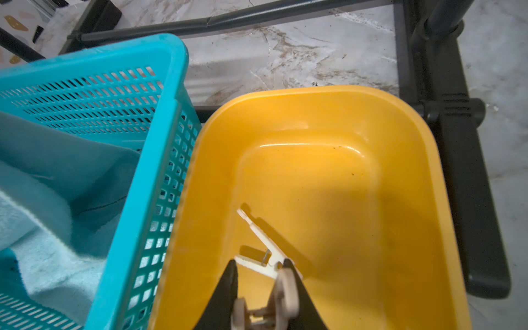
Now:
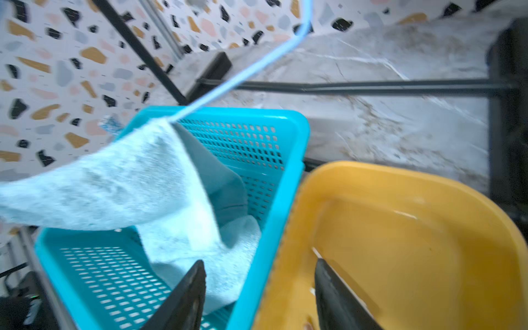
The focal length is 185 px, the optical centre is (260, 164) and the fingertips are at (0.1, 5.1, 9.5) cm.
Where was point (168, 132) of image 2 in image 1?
out of view
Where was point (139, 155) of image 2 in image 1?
out of view
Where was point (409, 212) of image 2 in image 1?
[330, 141]
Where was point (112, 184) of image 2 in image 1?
out of view
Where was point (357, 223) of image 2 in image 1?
[281, 167]
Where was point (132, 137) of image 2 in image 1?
out of view
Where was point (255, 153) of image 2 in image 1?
[142, 114]
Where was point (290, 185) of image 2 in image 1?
[159, 135]
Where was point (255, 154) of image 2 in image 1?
[144, 115]
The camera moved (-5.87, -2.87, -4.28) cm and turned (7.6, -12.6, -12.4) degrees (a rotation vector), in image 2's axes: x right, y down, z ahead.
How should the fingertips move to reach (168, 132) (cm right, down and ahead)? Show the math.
Match in image 1: out of view, so can't triangulate
Depth by eye: about 13.4 cm
Right of the camera: about -6.6 cm
Down from the camera: about -2.1 cm
From the fingertips = (right, down, depth) - fingertips = (-6.6, -2.1, 13.4) - (0.1, 5.1, 9.5) = (-6.7, -7.2, 3.9) cm
Between the fingers? no
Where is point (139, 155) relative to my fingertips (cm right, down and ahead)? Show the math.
Match in image 1: out of view, so can't triangulate
Depth by eye: about 14.7 cm
Right of the camera = (x - centre x) * depth / focal length = (139 - 260) * 14.7 / 185 = -9.6 cm
Down from the camera = (y - centre y) * depth / focal length = (155 - 164) * 14.7 / 185 = -0.7 cm
From the fingertips = (right, down, depth) - fingertips = (-9.6, -0.7, 14.7) - (0.1, 5.1, 9.5) = (-9.7, -5.8, 5.2) cm
Between the fingers? no
